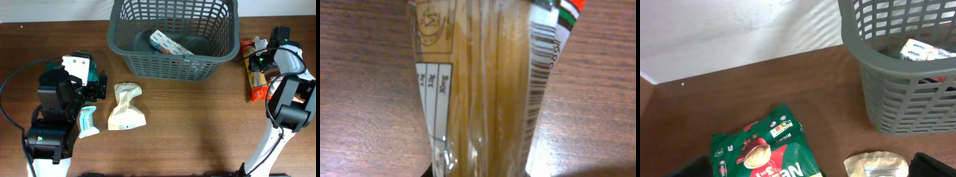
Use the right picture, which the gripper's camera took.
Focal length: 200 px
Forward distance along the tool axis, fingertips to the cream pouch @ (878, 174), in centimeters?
That'd be 17.8 centimeters.
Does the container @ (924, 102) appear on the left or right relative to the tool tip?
Pretty sure it's right.
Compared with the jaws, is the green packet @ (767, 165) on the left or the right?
Left, judging by the image.
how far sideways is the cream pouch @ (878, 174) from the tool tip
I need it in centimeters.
11.2 centimeters right or so.
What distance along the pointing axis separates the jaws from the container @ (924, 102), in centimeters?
Approx. 16.1 centimeters.
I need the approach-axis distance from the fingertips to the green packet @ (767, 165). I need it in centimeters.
19.9 centimeters more.
